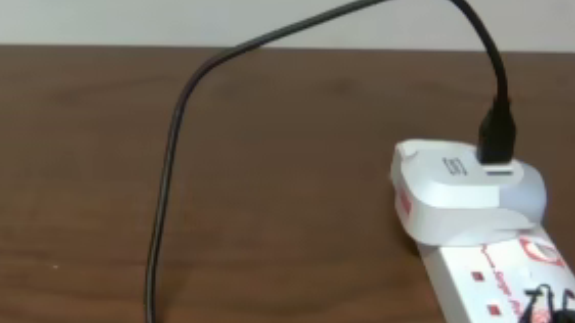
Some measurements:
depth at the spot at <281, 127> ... 48.7 centimetres
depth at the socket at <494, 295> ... 32.4 centimetres
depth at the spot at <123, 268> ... 35.0 centimetres
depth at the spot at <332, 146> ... 46.8 centimetres
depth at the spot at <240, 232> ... 38.4 centimetres
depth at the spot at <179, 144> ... 46.1 centimetres
